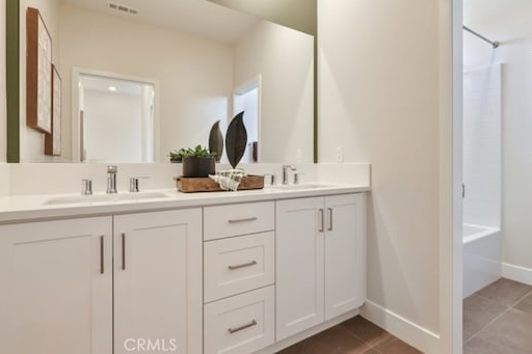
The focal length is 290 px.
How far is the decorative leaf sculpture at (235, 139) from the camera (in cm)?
187.1
